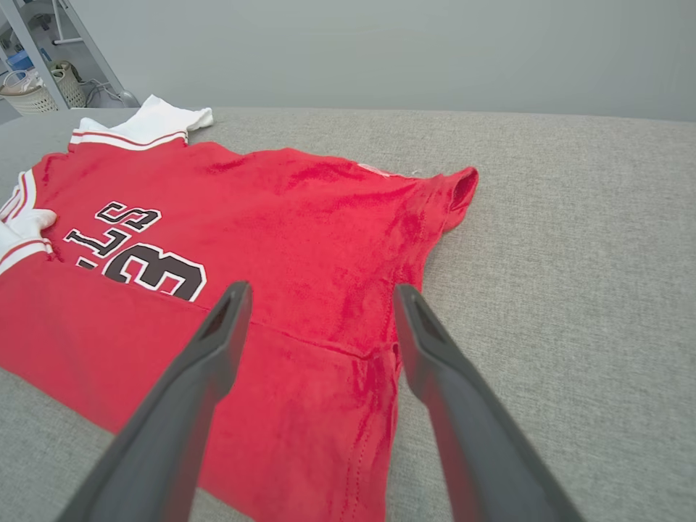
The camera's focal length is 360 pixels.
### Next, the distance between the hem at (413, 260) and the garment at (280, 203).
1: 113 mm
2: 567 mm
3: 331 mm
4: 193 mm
1

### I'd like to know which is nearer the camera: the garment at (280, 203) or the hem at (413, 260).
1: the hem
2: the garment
1

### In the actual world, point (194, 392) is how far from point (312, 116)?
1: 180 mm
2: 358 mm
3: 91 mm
2

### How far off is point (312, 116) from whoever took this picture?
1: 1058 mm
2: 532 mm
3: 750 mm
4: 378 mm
4

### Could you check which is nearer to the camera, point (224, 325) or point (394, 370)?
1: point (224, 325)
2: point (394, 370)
1

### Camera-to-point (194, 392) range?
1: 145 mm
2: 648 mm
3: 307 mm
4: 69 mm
4

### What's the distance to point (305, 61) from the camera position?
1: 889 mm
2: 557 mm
2

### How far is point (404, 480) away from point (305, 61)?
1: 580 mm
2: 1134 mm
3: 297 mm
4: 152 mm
1

